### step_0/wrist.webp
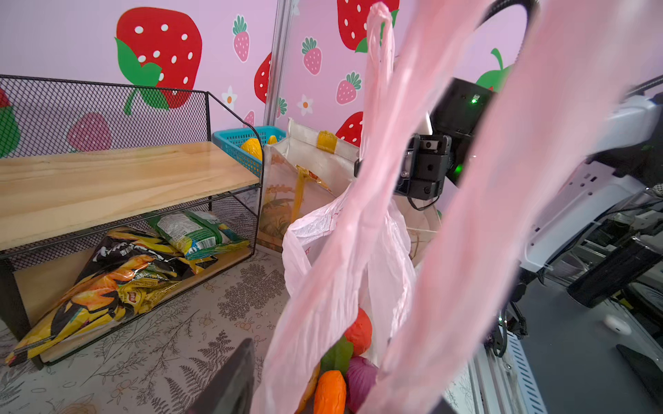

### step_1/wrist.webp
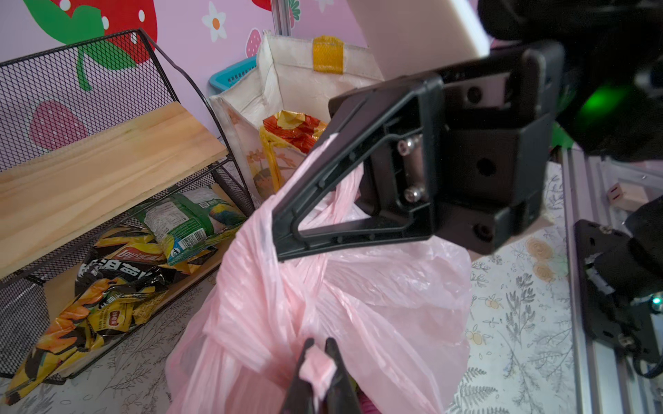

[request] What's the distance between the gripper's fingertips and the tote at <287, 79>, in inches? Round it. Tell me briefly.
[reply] Around 13 inches, I'd say.
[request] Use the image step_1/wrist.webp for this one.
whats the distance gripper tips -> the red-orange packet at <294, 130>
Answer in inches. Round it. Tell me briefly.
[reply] About 11 inches.
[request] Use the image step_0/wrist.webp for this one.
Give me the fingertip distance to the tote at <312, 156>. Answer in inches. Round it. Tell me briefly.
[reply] Around 17 inches to the tote at <312, 156>.
